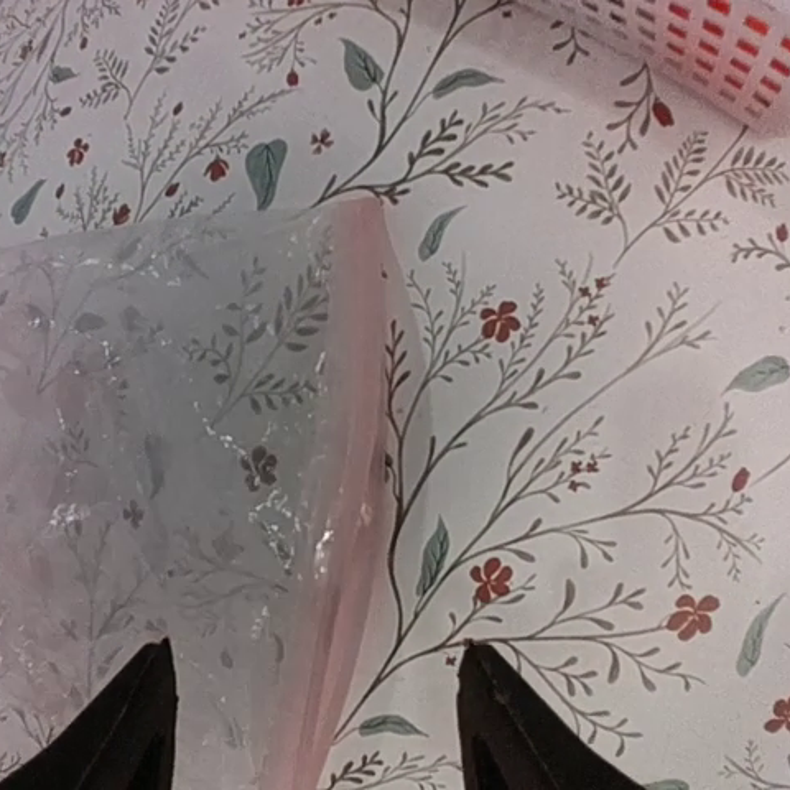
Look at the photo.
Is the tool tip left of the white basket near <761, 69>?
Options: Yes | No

Yes

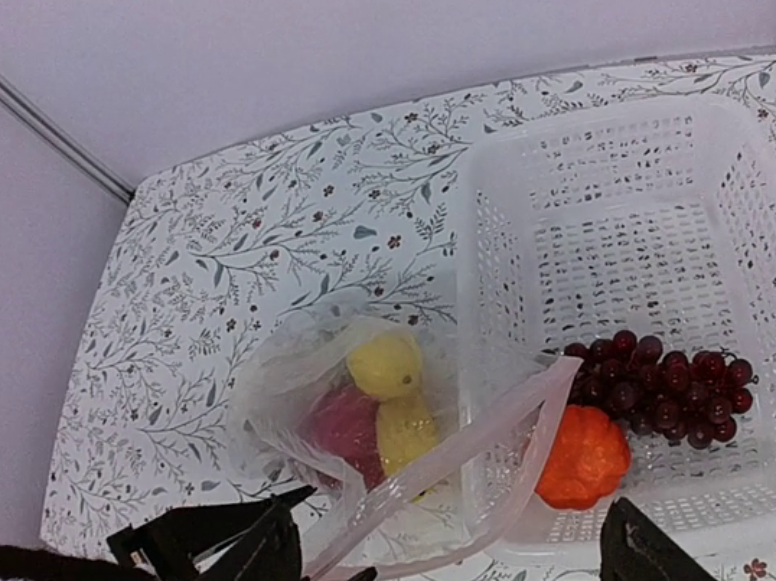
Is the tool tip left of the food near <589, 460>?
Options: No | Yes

Yes

